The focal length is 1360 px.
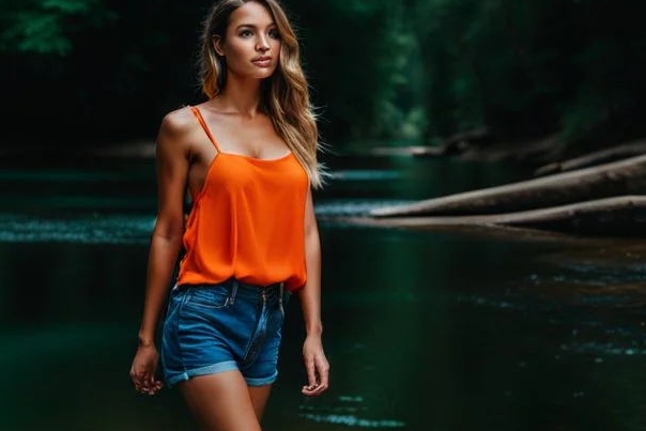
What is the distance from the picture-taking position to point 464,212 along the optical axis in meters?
16.1

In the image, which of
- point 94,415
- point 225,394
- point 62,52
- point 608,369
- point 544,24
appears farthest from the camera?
point 544,24

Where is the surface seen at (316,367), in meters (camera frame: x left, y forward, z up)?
(0.02, 3.72, -0.41)

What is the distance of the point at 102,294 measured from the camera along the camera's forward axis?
9.89 m

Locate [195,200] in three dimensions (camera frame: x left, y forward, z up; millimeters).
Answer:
(332, 3529, 39)

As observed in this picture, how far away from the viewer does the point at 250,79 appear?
3.66m

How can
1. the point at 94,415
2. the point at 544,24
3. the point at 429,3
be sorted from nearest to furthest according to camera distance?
the point at 94,415
the point at 544,24
the point at 429,3

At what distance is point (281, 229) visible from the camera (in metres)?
3.56

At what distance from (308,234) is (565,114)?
112 feet

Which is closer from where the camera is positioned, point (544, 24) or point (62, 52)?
point (62, 52)

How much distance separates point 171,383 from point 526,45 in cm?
3825

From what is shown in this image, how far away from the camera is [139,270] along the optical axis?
37.7ft

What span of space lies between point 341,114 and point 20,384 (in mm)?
45589

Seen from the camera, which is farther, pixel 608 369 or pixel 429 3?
pixel 429 3

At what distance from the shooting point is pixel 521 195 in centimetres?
1570

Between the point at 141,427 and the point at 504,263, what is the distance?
6759 millimetres

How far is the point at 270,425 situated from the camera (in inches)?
230

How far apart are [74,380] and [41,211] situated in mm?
11586

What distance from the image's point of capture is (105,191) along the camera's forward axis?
2271 centimetres

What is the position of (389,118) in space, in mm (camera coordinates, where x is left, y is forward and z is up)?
(-3785, 78580, 5557)

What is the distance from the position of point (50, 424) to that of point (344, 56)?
151 ft

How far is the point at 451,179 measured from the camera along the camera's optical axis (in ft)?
92.0

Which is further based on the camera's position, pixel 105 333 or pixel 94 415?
pixel 105 333
